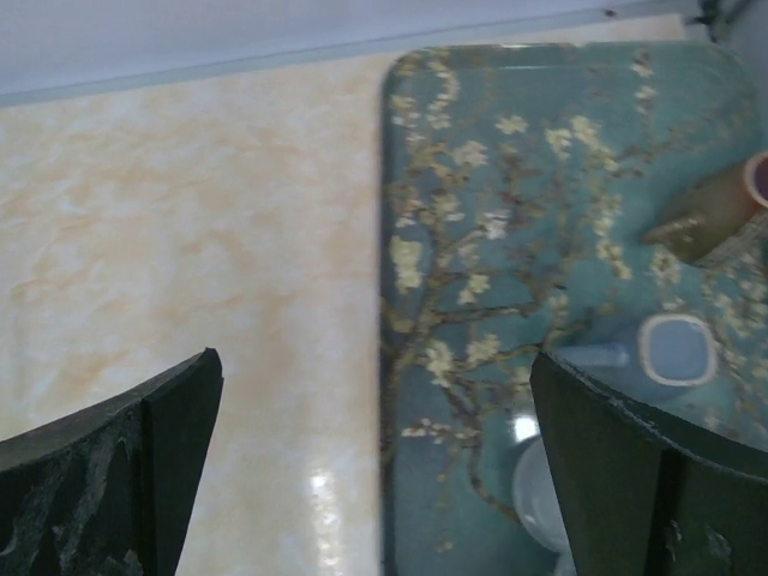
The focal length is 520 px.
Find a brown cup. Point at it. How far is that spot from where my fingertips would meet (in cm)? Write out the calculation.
Where the fingertips would meet: at (376, 363), depth ≈ 14.9 cm
Brown cup: at (739, 204), depth ≈ 33.0 cm
Ahead = object depth − fingertip depth = 33.0 − 14.9 = 18.1 cm
Right of the fingertips ≈ 22.9 cm
Down from the fingertips ≈ -7.6 cm
Straight-line distance = √(ahead² + right² + down²) = √(18.1² + 22.9² + (-7.6)²) = 30.2 cm
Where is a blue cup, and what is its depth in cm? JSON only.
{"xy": [677, 348], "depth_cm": 30.1}
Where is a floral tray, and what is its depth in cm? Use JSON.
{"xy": [505, 144], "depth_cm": 43.0}
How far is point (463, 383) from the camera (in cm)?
38.9
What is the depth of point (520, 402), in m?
0.38
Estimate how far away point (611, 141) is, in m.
0.43
